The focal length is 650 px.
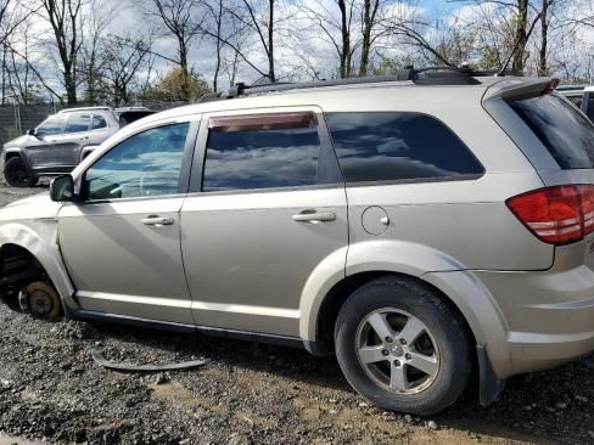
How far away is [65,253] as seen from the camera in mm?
4754

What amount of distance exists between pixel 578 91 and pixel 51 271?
281 inches

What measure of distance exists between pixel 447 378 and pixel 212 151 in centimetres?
197

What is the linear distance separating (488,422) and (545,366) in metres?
0.50

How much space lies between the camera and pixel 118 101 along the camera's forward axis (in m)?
39.6

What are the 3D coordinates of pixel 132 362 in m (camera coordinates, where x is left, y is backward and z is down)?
(1.13, -4.47, 0.96)

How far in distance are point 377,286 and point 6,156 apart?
14.8 meters

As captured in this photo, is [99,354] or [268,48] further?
[268,48]

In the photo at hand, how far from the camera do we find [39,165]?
1543cm

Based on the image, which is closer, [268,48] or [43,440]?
[43,440]

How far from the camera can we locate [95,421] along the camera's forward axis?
367 cm

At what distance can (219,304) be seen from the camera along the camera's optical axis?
159 inches

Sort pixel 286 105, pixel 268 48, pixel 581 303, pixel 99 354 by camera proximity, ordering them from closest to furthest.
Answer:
pixel 581 303 → pixel 286 105 → pixel 99 354 → pixel 268 48

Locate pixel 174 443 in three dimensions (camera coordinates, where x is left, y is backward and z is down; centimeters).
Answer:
(64, -340, 116)

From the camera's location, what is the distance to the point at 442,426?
3.43 m

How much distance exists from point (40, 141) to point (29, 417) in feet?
42.3

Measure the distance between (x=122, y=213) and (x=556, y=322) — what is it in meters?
2.80

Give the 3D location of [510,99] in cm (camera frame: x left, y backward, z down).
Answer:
(-111, -337, -64)

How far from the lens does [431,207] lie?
3231mm

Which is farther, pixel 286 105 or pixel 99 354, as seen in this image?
pixel 99 354

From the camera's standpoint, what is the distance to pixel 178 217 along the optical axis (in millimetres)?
4100

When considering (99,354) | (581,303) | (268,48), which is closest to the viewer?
(581,303)

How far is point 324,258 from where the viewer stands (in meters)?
3.55
